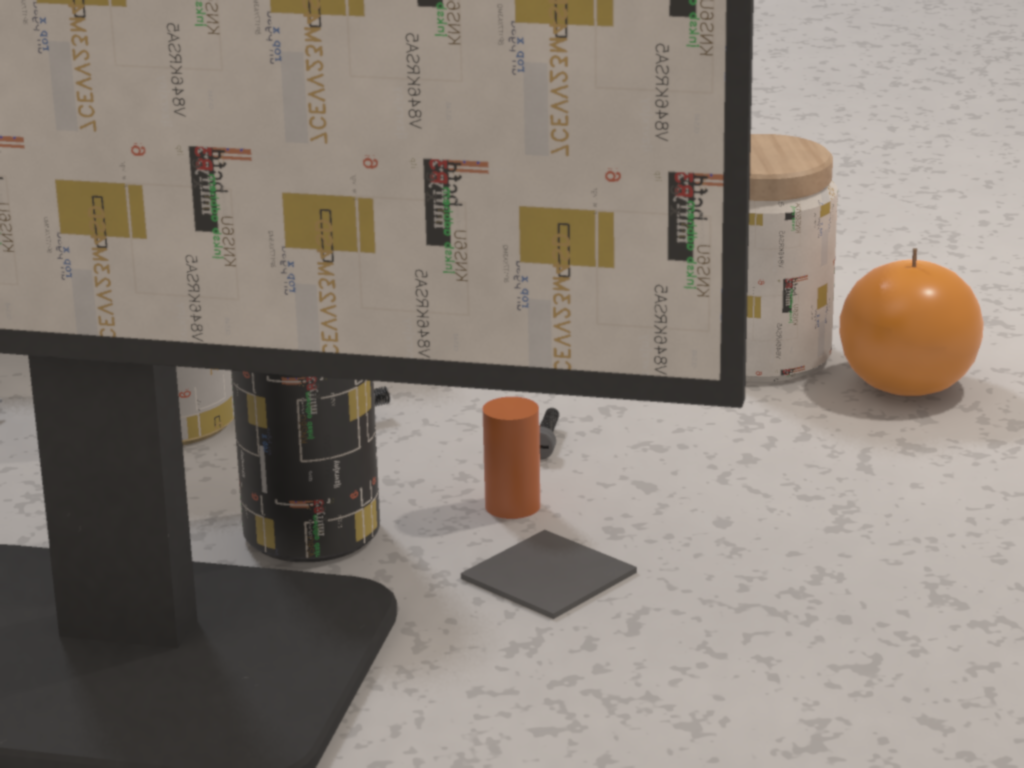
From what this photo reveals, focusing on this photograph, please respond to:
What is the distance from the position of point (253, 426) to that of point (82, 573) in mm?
115

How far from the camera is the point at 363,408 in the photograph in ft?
3.62

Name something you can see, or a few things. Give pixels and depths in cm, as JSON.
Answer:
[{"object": "tile", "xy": [548, 573], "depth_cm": 110.1}, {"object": "cylinder", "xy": [511, 457], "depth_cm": 114.6}]

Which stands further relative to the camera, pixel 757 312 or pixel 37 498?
pixel 757 312

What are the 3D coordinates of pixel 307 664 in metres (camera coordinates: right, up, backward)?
(-0.087, -0.120, -1.017)

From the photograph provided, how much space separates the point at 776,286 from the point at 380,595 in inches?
12.64

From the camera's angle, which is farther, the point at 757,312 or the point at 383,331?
the point at 757,312

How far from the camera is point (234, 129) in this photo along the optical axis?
3.004ft

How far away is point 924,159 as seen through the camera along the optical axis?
1.64 meters

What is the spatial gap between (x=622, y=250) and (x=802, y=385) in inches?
16.45

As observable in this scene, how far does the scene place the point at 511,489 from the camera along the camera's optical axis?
3.782 feet

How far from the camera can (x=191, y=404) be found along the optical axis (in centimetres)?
123.3

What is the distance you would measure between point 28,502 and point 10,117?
0.30 meters

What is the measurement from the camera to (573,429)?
1252mm

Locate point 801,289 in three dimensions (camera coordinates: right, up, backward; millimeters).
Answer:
(155, 51, -1279)

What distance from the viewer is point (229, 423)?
1268 millimetres

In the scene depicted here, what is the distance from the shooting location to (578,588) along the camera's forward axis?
1.09 metres

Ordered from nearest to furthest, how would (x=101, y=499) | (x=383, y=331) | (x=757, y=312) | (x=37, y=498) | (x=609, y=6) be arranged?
(x=609, y=6)
(x=383, y=331)
(x=101, y=499)
(x=37, y=498)
(x=757, y=312)
